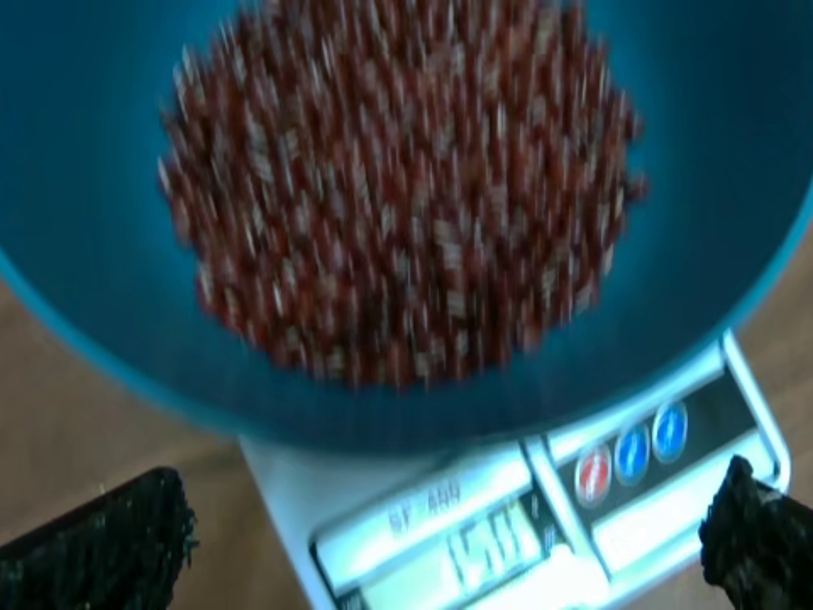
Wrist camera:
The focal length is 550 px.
<question>Would you say the white scale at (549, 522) is left or right of the gripper?</question>
<answer>right</answer>
<question>Going by the picture from the wrist, should the gripper shift up or shift down to point at the blue bowl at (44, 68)?</question>
<answer>up</answer>
<question>How far should the fingers shift up or down, in the wrist frame, to be in line with the white scale in centimetres?</question>
<answer>down by 6</answer>
<question>How far to the side of the end effector does the blue bowl lie in centimetres?</question>
<answer>left by 9</answer>
<question>if the hand moves 9.6 cm straight ahead, does it still fall short of the white scale</question>
<answer>no</answer>
